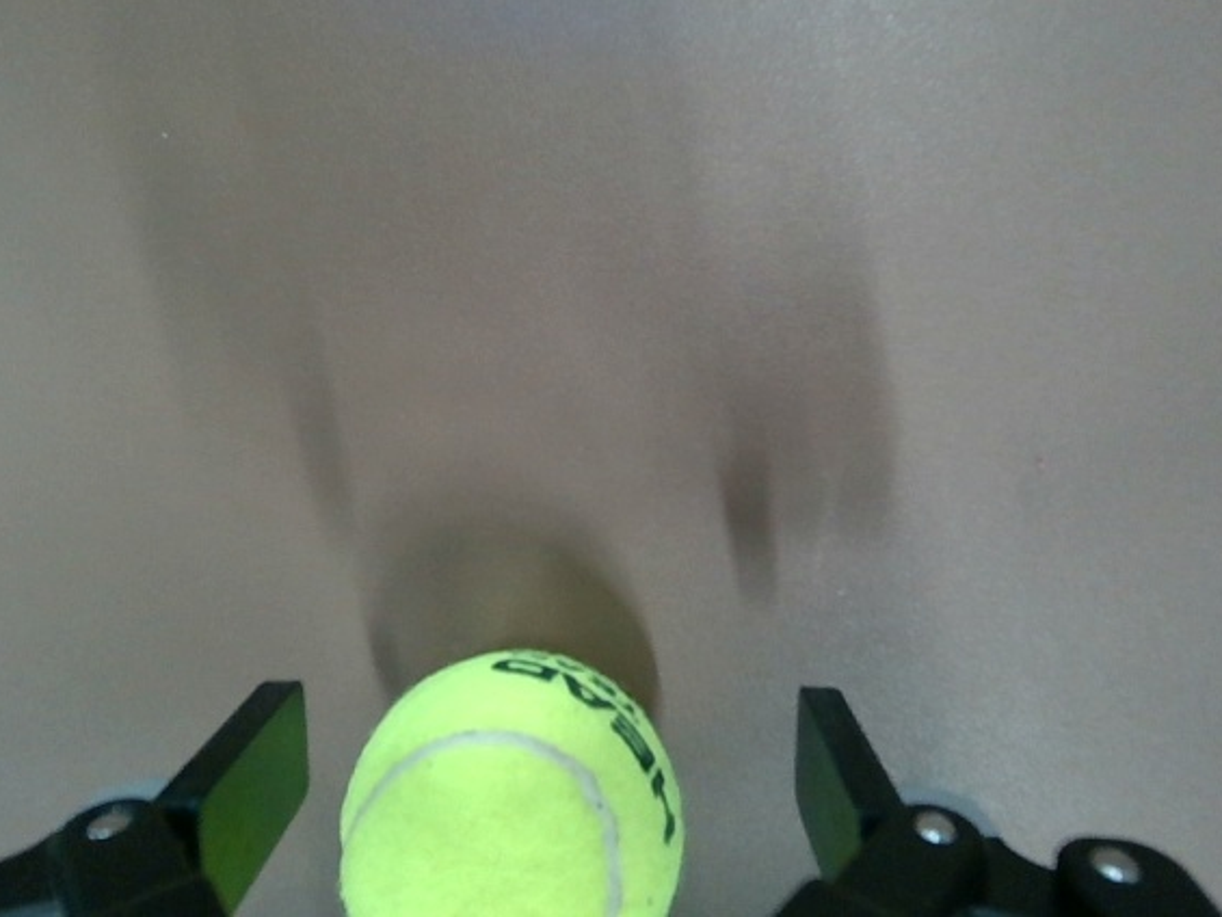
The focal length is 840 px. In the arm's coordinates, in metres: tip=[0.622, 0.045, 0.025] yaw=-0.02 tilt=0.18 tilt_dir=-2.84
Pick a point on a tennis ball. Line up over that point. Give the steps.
Tennis ball: at (513, 790)
Going straight down, the gripper lands at: (560, 706)
Offset right in the image: about -0.001 m
Offset up in the image: about 0.002 m
Image right, in the arm's axes = (cos(yaw), sin(yaw)) = (cos(-0.02), sin(-0.02)) = (1.000, -0.020)
Image up, in the arm's axes = (-sin(yaw), cos(yaw)) = (0.020, 1.000)
Move = offset right * image right + offset up * image up = -0.001 * (1.000, -0.020) + 0.002 * (0.020, 1.000) = (-0.001, 0.002) m
New position = tip + move = (0.622, 0.045) + (-0.001, 0.002) = (0.621, 0.047) m
Distance to move = sqrt((-0.001)^2 + 0.002^2) = 0.002 m
Lined up before moving (within 0.02 m)? 0.002 < 0.02, so yes
